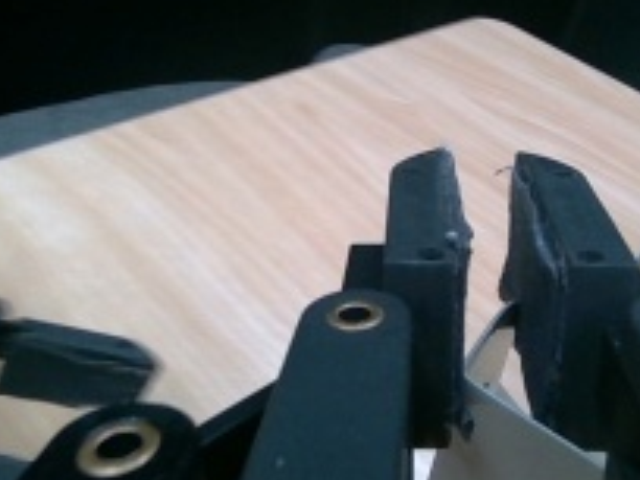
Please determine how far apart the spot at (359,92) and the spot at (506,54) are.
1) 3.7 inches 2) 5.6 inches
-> 2
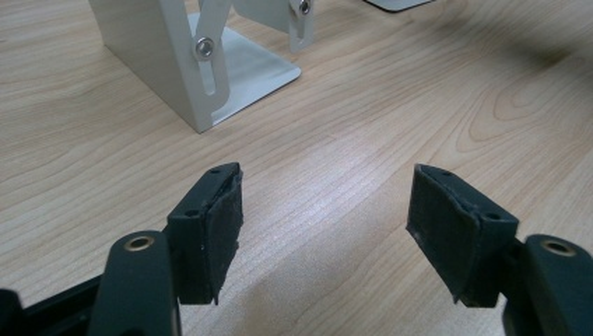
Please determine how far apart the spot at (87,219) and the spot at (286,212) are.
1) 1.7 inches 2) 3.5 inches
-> 2
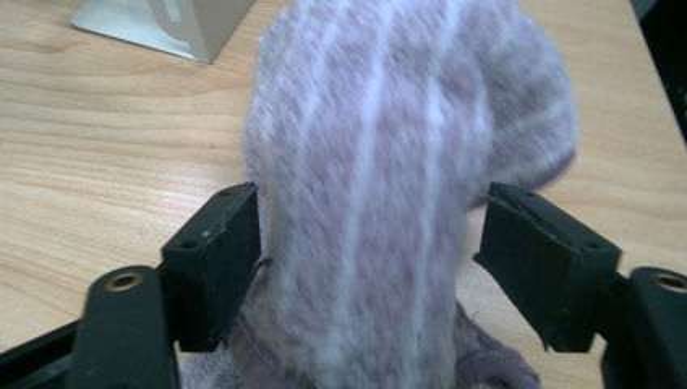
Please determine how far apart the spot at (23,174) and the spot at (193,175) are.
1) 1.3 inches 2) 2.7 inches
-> 2
